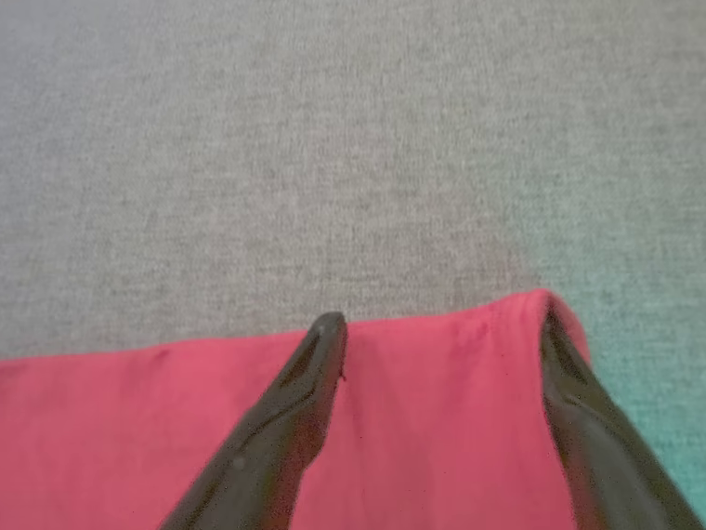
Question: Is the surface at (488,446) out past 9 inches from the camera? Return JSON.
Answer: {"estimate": false}

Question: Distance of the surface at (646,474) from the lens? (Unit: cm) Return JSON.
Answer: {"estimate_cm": 5.8}

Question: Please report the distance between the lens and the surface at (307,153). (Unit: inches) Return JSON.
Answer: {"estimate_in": 5.5}

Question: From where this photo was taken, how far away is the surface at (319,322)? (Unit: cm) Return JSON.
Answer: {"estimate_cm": 10.4}

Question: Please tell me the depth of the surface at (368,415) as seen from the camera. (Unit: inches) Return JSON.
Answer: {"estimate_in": 4.1}

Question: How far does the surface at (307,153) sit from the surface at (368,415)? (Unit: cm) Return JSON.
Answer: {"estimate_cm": 7.9}

